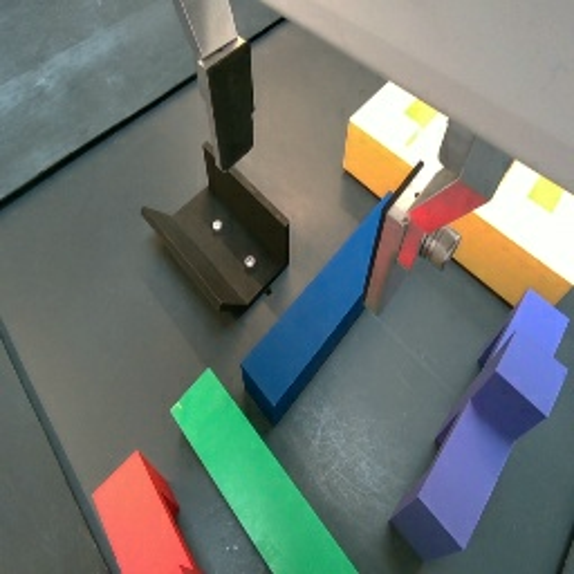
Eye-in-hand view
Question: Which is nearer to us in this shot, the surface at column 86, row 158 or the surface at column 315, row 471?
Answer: It looks like the surface at column 315, row 471 is nearer.

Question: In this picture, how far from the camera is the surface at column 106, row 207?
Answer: It's roughly 39.0 centimetres from the lens.

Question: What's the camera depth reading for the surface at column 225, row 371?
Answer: Approximately 30.7 centimetres.

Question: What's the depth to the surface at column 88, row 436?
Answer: Depth: 28.2 centimetres.

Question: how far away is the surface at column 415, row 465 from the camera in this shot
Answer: Around 27.3 centimetres.

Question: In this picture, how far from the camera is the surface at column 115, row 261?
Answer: 35.8 centimetres or so.

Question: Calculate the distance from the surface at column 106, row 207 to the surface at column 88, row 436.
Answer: They're about 19.5 centimetres apart.

